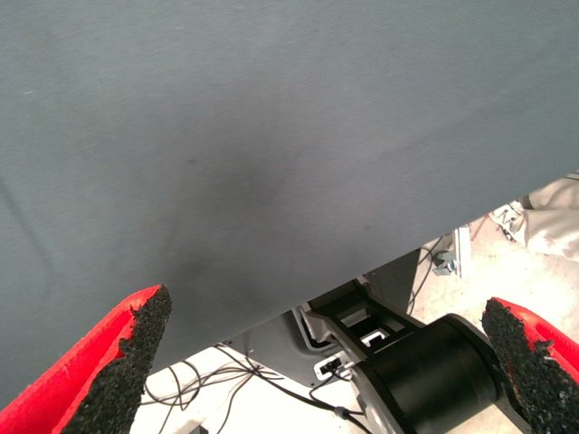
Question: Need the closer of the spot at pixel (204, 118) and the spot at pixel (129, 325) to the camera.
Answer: the spot at pixel (129, 325)

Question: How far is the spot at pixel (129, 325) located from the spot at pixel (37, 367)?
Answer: It's about 11.8 cm.

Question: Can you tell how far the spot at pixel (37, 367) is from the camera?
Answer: The spot at pixel (37, 367) sits about 15.5 cm away.

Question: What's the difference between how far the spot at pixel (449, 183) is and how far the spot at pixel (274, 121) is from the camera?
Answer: 3.9 cm more distance.

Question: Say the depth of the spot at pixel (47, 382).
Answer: Depth: 6.2 cm.

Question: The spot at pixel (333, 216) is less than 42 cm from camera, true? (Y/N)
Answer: Y

